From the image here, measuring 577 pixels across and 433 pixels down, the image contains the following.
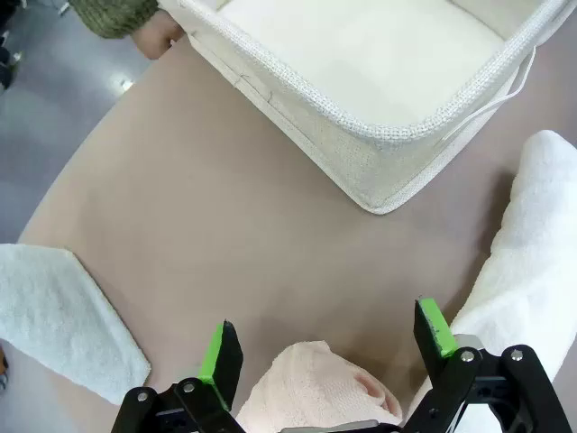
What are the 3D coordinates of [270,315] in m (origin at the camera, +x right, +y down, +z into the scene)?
(-0.013, 0.075, 0.252)

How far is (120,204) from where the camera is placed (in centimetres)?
29.9

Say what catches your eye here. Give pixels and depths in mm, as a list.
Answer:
- white roll (533,271): 146 mm

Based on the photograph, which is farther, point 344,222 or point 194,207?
point 194,207

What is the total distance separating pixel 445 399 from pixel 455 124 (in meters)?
0.10

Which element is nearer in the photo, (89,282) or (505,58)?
(505,58)

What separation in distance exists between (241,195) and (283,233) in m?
0.05

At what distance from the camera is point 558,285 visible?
0.14m

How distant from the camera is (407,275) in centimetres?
23.1

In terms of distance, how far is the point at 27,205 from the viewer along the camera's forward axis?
160.5cm

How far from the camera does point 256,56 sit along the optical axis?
12.6 centimetres

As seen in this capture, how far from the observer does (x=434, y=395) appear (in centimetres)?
7.2

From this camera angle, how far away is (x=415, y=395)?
0.22 m

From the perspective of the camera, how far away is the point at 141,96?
308 millimetres

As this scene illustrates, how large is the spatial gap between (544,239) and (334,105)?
143mm

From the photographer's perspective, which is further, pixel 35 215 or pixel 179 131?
pixel 35 215

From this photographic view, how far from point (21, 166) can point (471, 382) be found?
2488 millimetres

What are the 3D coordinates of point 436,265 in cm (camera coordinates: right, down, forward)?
(11.2, 3.4, 22.6)
